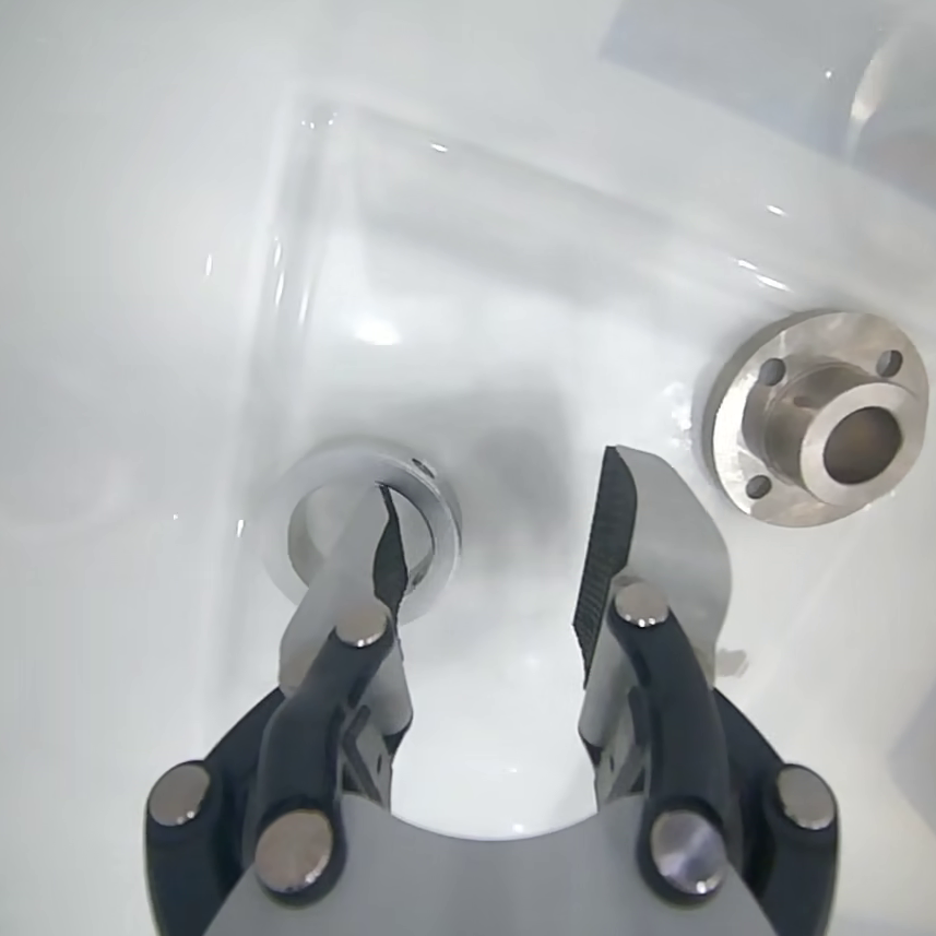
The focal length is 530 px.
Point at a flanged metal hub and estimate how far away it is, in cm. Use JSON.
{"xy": [816, 417], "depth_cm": 13.1}
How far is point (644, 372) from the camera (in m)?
0.141
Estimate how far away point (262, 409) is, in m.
0.140
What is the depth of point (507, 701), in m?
0.183
